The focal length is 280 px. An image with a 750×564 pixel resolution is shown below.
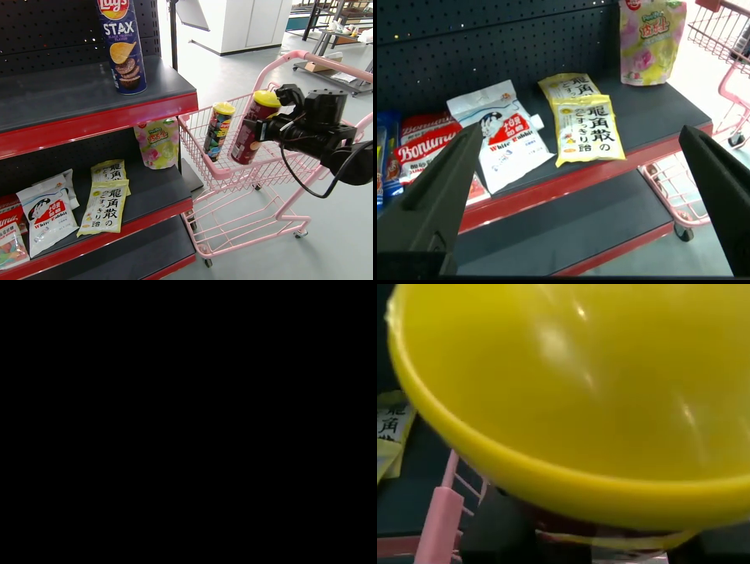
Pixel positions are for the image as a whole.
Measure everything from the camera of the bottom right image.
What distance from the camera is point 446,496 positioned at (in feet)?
0.722

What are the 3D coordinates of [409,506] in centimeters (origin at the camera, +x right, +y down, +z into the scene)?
(-25.1, 13.5, 46.1)

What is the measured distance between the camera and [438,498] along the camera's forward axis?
21.8cm

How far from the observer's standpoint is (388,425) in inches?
21.08

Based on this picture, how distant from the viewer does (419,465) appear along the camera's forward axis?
1.639ft

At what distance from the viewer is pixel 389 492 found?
1.571 feet

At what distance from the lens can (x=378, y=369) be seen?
545mm

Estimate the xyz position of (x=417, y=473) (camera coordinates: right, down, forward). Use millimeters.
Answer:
(-255, 87, 492)

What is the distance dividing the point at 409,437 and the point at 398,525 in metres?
0.167

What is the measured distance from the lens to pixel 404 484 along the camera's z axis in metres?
0.484

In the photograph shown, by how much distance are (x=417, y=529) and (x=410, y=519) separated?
0.025 metres

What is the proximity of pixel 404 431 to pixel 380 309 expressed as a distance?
0.210 metres

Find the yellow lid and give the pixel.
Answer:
[626,382]

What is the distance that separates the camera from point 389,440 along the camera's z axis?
1.693ft
